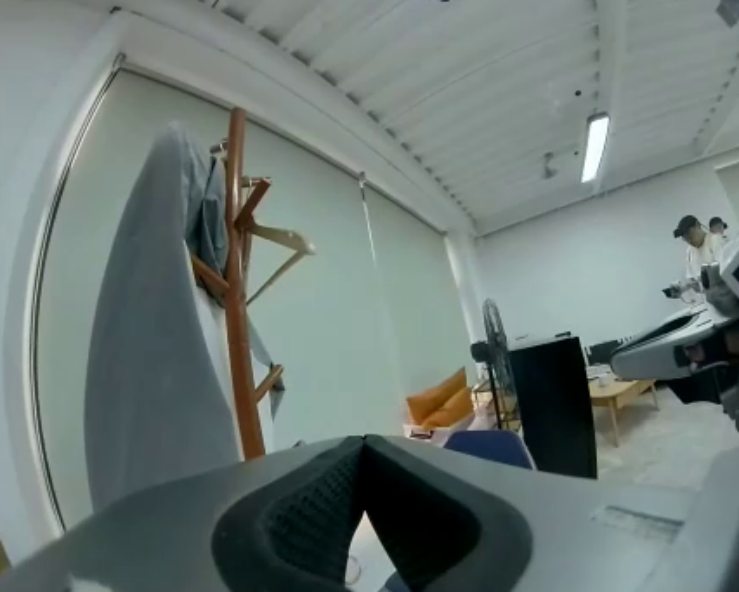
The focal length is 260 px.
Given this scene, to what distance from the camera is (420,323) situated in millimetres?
1893

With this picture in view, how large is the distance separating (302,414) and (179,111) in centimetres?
142.1

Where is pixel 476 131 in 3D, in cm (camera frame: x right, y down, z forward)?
(89.0, -138.7, 192.1)

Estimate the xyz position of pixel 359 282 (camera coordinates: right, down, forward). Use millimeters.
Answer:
(-55, -81, 1504)

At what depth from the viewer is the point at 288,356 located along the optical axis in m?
1.04

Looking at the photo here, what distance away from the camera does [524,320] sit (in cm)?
298.6

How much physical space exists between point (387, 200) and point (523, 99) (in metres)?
1.35

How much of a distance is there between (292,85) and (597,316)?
355.9 cm

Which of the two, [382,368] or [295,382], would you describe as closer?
[295,382]

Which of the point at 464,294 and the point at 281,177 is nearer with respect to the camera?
the point at 281,177

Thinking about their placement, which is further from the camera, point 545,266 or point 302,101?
point 545,266

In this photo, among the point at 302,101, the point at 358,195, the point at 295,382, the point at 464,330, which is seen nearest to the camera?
the point at 295,382

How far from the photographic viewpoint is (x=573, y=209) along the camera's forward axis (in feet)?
9.05

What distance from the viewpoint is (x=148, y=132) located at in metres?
0.75

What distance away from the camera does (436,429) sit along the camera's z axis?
1.44 m

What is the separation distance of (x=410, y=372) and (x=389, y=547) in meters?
1.64

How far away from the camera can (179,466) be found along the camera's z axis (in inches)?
4.76

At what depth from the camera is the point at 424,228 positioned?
2.42 metres

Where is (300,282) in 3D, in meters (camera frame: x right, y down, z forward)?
(-0.316, -0.066, 1.183)

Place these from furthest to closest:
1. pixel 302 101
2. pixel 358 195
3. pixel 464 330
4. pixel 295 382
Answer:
pixel 464 330
pixel 358 195
pixel 302 101
pixel 295 382

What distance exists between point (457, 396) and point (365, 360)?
72.9cm

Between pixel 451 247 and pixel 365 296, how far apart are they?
1.67 m

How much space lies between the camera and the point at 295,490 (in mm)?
62
